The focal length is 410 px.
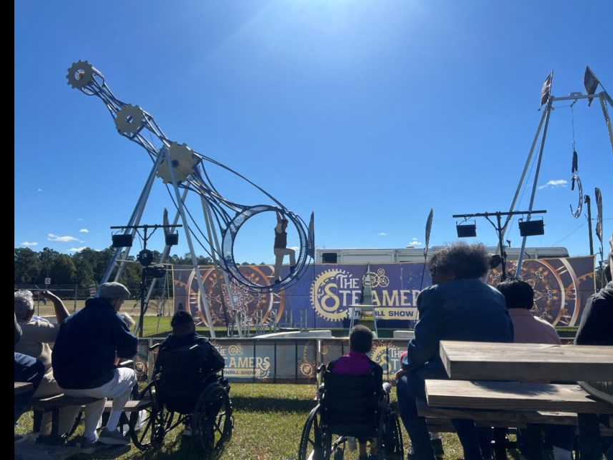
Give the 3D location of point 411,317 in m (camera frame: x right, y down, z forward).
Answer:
(3.29, 2.73, 12.63)

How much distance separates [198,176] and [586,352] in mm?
7208

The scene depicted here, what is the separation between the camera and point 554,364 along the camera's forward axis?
1.18 m

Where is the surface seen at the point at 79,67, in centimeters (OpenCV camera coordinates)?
(-396, -284, 726)

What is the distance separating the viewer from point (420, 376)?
2.10 meters

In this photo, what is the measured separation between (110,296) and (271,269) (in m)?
10.4

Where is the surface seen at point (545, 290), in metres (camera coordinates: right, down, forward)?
(7.23, 1.84, 12.07)

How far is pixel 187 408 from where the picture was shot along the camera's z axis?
10.5 feet

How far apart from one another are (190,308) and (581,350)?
44.2 ft

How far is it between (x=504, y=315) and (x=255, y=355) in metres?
3.98

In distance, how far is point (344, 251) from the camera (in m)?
16.9

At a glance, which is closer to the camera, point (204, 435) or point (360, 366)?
point (360, 366)

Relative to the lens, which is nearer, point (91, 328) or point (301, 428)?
point (91, 328)

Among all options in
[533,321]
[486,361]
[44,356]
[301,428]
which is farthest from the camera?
[301,428]

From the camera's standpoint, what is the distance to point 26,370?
2646 mm

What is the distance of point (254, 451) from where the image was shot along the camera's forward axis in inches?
134

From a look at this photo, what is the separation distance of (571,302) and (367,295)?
6.02m

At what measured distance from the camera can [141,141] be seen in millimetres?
7551

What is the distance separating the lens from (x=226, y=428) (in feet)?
11.9

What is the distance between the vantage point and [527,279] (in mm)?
12063

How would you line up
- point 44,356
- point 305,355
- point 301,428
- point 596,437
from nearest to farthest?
point 596,437, point 44,356, point 301,428, point 305,355

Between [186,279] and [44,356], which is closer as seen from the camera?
[44,356]

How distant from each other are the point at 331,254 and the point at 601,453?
32.8ft
